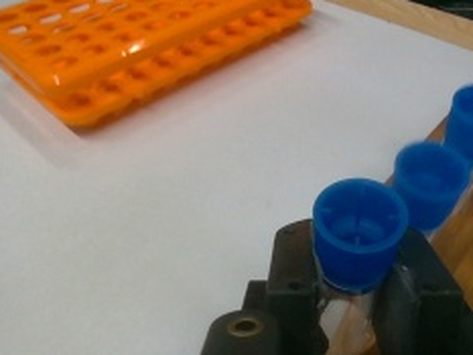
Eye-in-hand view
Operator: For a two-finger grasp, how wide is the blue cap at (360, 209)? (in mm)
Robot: I'd say 15 millimetres.
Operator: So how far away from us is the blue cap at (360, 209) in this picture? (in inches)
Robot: Maybe 3.2 inches.
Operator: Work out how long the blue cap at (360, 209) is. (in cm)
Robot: Looks like 2.1 centimetres.
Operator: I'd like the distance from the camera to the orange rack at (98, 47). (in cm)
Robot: I'd say 29.8 centimetres.
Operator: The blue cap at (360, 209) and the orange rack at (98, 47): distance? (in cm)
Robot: About 29.0 centimetres, straight-line.
